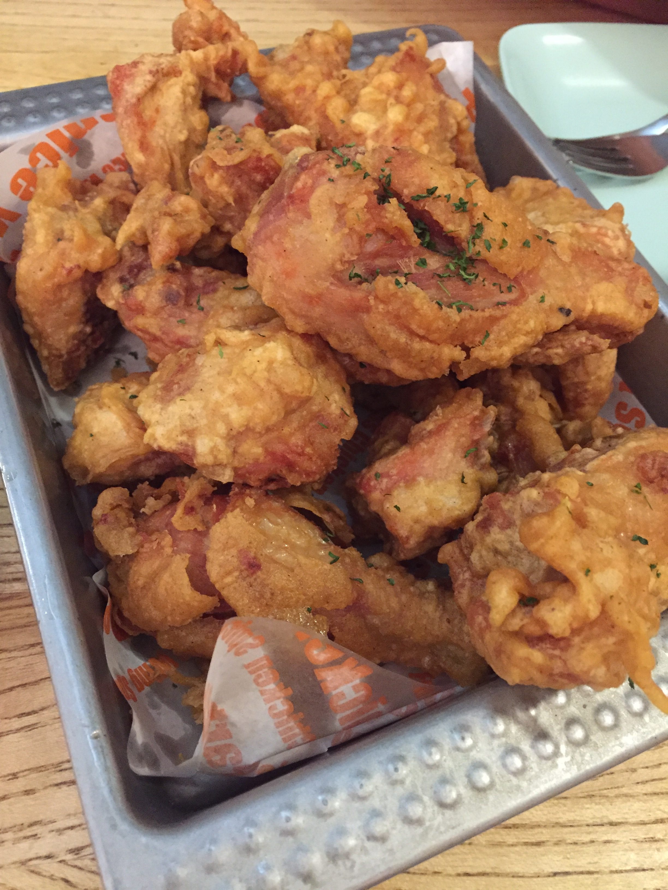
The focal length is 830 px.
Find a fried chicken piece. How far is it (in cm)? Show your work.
Location: (443, 295)
Opposite edges: (247, 227), (649, 316)
Apparent size = sqrt((649 - 247)^2 + (316 - 227)^2) = 412 px
Real size ≈ 12.3 cm
Distance = focal length * real size / apparent size = 830 * 12.3 / 412 = 24.8 cm
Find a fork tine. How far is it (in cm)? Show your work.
Location: (597, 160)
Opposite edges: (557, 146), (632, 170)
Apparent size = sqrt((632 - 557)^2 + (170 - 146)^2) = 79 px
Real size ≈ 3.7 cm
Distance = focal length * real size / apparent size = 830 * 3.7 / 79 = 38.9 cm
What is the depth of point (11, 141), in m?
0.308
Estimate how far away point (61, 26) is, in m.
0.411
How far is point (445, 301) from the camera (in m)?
0.245
